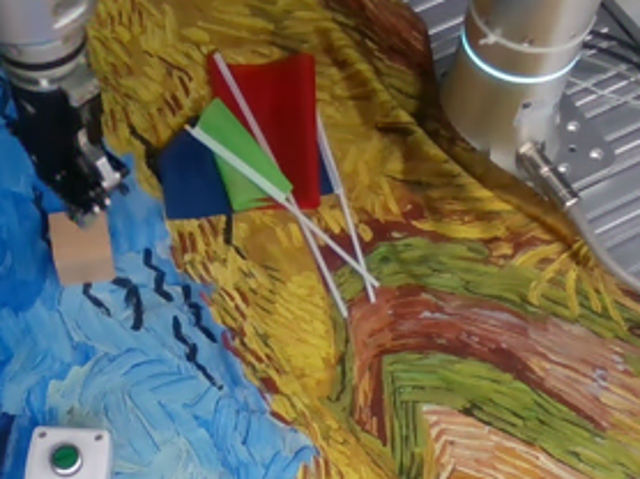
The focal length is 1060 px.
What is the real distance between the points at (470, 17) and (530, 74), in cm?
8.5
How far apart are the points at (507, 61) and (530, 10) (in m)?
0.07
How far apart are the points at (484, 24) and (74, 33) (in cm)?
47.4
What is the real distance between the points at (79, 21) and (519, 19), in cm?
46.8
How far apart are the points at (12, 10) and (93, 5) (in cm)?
6.5
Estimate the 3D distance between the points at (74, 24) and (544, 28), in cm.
49.1
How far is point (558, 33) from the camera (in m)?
1.03
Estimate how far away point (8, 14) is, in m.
0.73
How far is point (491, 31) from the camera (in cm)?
105.3
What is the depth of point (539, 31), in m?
1.02
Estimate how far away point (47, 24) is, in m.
0.74
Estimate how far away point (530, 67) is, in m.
1.07
